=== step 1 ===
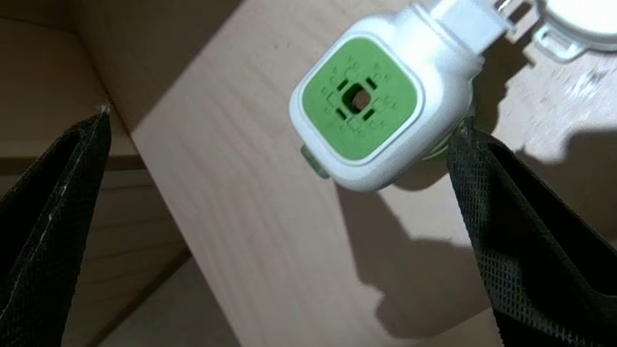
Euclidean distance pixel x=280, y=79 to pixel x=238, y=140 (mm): 46
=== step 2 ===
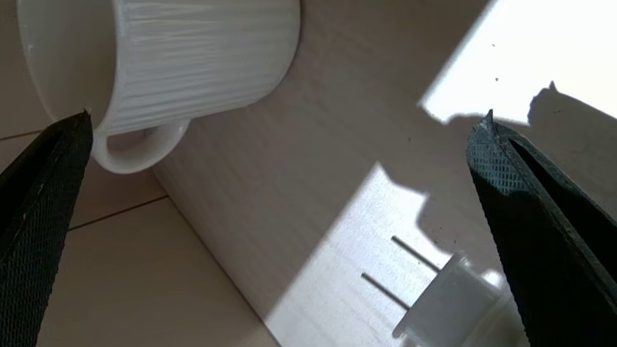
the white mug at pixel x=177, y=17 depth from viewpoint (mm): 171
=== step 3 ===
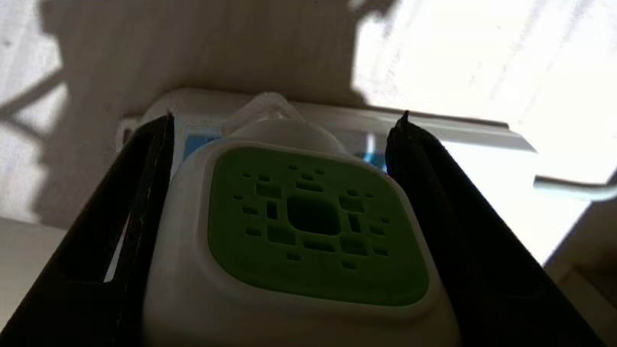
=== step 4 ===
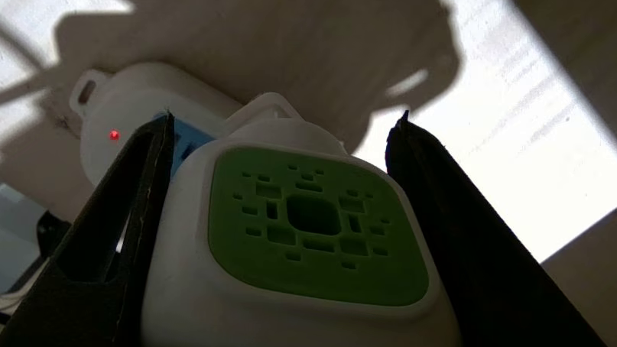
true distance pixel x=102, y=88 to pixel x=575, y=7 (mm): 187
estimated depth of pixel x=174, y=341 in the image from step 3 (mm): 73
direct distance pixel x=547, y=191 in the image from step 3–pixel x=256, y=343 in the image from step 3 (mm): 236
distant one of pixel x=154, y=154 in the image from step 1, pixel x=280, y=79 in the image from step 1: pixel x=154, y=154 in the image from step 1
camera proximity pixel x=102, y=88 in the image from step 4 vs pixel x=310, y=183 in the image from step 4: pixel x=310, y=183 in the image from step 4
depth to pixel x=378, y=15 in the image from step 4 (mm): 192
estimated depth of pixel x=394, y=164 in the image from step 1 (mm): 174
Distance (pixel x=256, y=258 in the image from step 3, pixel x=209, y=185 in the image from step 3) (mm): 18
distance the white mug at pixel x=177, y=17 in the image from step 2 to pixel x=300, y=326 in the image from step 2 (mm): 184
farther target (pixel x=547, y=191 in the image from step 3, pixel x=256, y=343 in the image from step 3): pixel x=547, y=191 in the image from step 3
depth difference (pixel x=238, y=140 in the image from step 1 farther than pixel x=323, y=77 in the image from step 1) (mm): 123
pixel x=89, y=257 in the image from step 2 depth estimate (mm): 275
